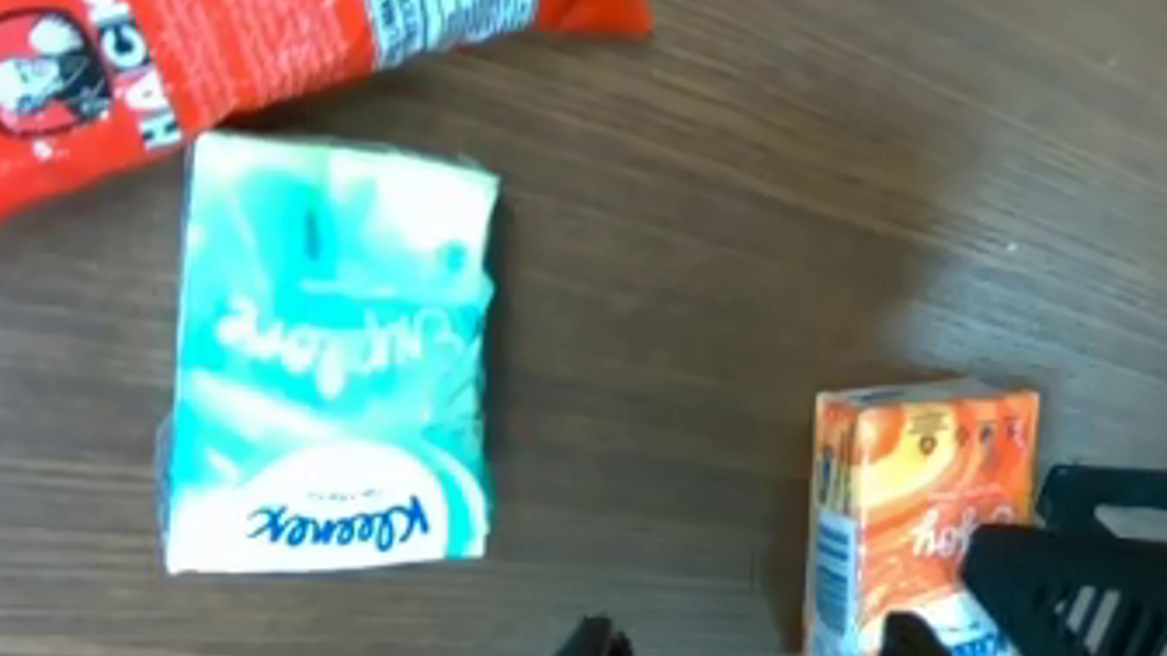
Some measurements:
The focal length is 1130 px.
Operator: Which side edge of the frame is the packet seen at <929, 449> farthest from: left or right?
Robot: left
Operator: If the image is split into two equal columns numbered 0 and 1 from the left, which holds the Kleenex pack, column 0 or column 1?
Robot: column 0
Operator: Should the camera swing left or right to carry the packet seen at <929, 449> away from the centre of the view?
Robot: left
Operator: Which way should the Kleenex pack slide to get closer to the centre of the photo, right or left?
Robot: right
